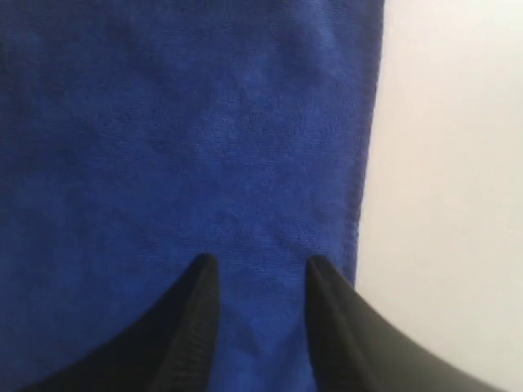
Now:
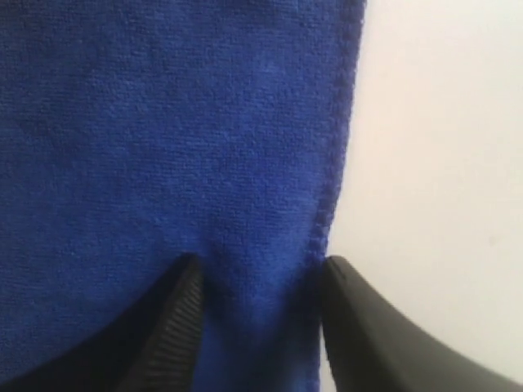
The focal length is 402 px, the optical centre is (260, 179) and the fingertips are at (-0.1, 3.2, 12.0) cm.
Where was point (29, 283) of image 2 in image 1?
[146, 253]
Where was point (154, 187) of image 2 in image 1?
[236, 190]
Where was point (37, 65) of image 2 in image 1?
[166, 106]
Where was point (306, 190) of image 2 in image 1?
[340, 196]
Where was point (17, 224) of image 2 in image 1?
[142, 212]
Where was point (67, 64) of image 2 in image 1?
[186, 106]
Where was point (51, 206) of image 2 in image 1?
[167, 200]
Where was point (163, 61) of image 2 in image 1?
[248, 106]
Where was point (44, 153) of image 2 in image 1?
[164, 164]
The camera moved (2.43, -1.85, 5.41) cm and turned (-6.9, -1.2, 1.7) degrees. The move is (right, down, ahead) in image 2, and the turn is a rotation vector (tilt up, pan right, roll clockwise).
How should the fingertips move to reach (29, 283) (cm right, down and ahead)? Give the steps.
In image 1: (146, 253)
Lens distortion: small
With the camera's turn undone = (146, 253) rotated by (6.9, 1.2, -1.7) degrees = (158, 207)
Shift in x = 158 - 29 = 129 px
Pixels from centre = 158 - 260 = -102 px
Depth = (focal length * move right - pixels from centre * move ahead) / shift = (402 * 2.43 - (-102) * 5.41) / 129 = (976.86 - (-551.82)) / 129 = 1528.68 / 129 = 11.9 cm
Right of the camera ≈ -6.7 cm
Down from the camera ≈ 3.0 cm
From the fingertips = (right, down, depth) - fingertips = (-6.7, 3.0, 11.9) - (-0.1, 3.2, 12.0) = (-6.6, -0.2, -0.1) cm
Would the fingertips close on that exact spot? no
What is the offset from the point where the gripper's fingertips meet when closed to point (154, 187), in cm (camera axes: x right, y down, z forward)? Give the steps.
In image 1: (236, 190)
Lens distortion: small
With the camera's turn undone = (236, 190) rotated by (6.9, 1.2, -1.7) degrees = (244, 142)
Shift in x = 244 - 154 = 90 px
Pixels from centre = 244 - 260 = -16 px
Depth = (focal length * move right - pixels from centre * move ahead) / shift = (402 * 2.43 - (-16) * 5.41) / 90 = (976.86 - (-86.56)) / 90 = 1063.42 / 90 = 11.8 cm
Right of the camera = (x - centre x) * depth / focal length = (154 - 260) * 11.8 / 402 = -3.1 cm
Down from the camera = (y - centre y) * depth / focal length = (187 - 179) * 11.8 / 402 = 0.2 cm
From the fingertips = (right, down, depth) - fingertips = (-3.1, 0.2, 11.8) - (-0.1, 3.2, 12.0) = (-3.0, -3.0, -0.2) cm
Would the fingertips close on that exact spot? no
